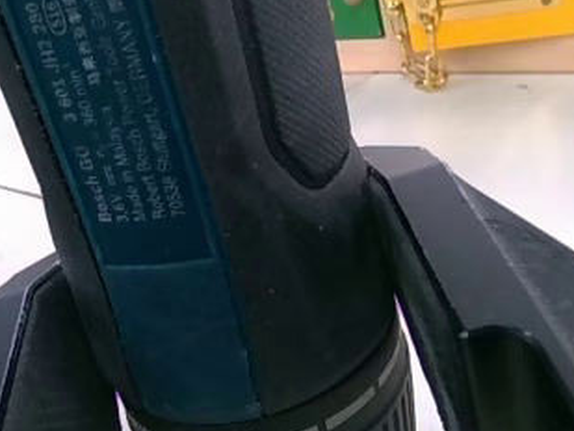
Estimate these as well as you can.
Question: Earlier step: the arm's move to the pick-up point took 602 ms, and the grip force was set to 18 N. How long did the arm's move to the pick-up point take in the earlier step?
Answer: 602 ms

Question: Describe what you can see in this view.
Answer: A black Bosch power tool with a dark blue label fills much of the view, with dark gripper fingers on either side of it. Behind it is a white surface with thin lines across it. At the top right there are green and yellow items and a gold-coloured chain with a metal fitting.

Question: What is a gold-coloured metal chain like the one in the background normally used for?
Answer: Fastening or securing things, such as a door

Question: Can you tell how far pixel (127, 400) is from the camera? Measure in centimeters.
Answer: 8.0 cm.

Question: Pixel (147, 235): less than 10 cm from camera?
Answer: Yes.

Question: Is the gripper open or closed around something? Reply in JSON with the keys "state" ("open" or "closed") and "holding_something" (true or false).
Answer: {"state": "closed", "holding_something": true}

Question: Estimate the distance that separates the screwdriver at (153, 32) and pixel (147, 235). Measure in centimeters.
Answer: 1.9 cm.

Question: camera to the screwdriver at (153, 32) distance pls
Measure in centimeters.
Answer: 5.9 cm.

